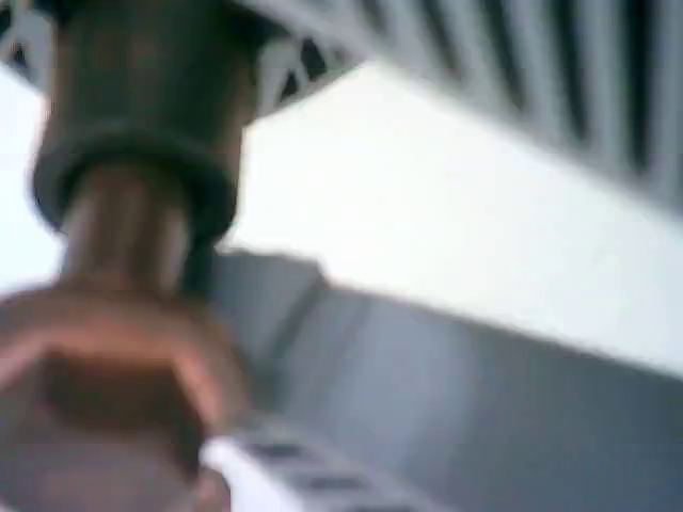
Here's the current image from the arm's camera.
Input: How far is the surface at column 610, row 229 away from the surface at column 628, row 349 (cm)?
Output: Roughly 9.6cm in a straight line.
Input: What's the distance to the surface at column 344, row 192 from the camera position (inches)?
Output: The depth is 12.2in.
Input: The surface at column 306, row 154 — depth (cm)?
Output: Close to 32.4cm.
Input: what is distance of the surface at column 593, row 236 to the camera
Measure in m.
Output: Close to 0.332m.
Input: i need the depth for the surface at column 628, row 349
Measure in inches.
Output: 11.0in.
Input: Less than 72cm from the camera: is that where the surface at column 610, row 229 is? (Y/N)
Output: Y
